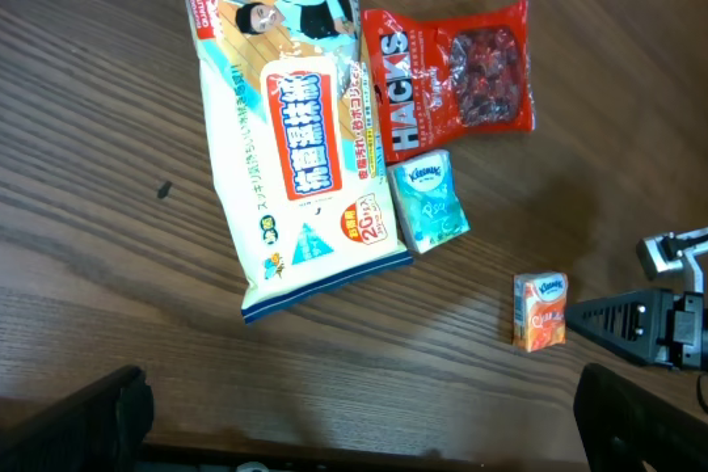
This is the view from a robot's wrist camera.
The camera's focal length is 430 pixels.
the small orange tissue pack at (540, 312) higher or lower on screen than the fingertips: Higher
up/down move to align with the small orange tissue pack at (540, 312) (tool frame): Down 17.8 centimetres
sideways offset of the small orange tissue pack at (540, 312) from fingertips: Right 17.3 centimetres
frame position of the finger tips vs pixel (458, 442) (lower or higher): Higher
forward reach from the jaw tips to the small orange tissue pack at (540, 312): 27.1 centimetres
